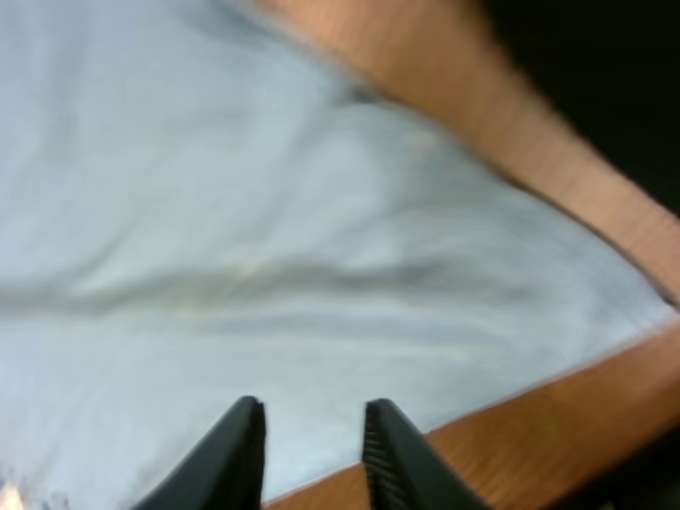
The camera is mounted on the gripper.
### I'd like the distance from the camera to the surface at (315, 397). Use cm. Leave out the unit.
24.7

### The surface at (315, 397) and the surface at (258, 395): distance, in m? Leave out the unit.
0.032

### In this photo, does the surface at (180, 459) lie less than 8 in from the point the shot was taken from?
No.

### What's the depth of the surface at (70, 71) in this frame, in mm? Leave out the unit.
167

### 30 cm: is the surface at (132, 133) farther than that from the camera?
No.

